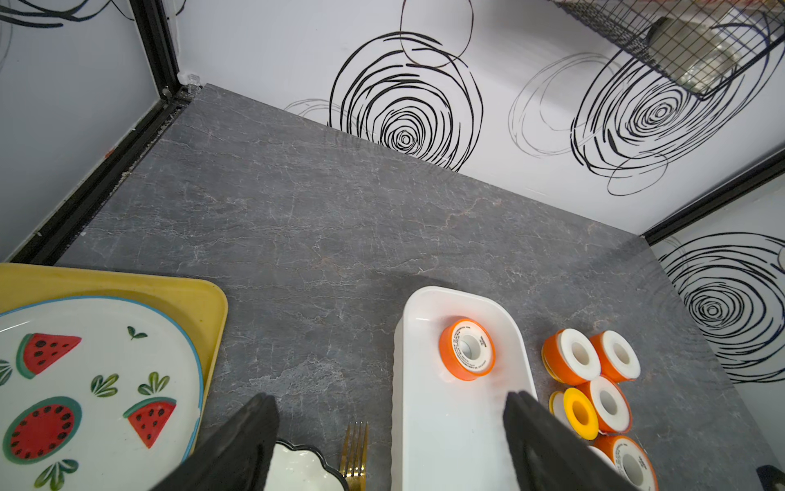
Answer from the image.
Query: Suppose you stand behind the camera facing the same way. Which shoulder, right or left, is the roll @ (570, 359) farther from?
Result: left
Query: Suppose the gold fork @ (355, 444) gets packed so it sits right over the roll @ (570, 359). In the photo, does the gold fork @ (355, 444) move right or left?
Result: right
